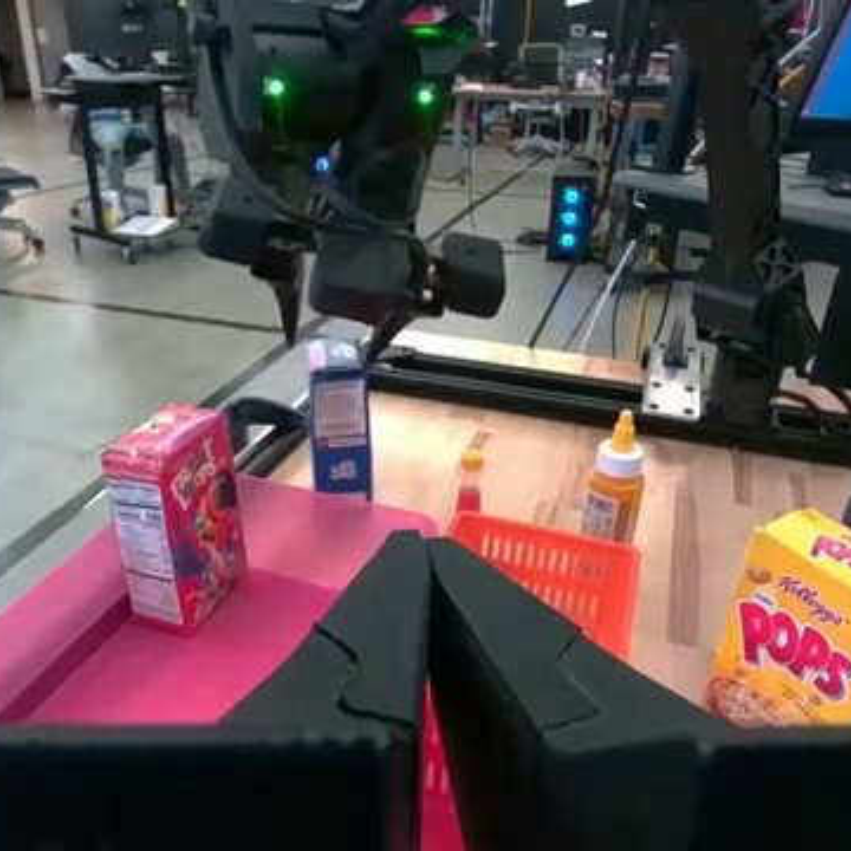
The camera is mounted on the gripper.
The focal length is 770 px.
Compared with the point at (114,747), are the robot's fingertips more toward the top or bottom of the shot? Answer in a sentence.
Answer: The robot's fingertips are closer to the top edge than the point at (114,747).
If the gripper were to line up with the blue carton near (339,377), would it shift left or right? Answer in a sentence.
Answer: In this image, the blue carton near (339,377) sits on the gripper's left.
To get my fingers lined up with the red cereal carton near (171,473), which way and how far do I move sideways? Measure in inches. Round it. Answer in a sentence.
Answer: Compared with the fingertips, the red cereal carton near (171,473) sits off to the side by 4 inches to the left.
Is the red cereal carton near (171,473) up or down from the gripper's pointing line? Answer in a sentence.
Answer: To aim directly at the red cereal carton near (171,473), the end effector must shift, in its own frame, down.
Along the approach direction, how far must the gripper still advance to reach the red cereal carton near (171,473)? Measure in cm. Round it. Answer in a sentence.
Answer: The red cereal carton near (171,473) lies ahead of the gripper tips, along the gripper axis, by 29 centimeters.
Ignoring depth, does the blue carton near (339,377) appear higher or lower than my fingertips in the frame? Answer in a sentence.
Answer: In the frame, the blue carton near (339,377) appears higher than the fingertips.
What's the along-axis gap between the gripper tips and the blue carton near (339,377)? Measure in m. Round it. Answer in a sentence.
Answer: The remaining forward travel before the fingers are even with the blue carton near (339,377) is 0.41 meters.
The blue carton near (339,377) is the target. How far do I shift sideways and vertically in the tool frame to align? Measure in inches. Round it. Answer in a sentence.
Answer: In the gripper's own frame, pointing the fingers straight at the blue carton near (339,377) calls for a shift of 1 inch to the left and 3 inches down.
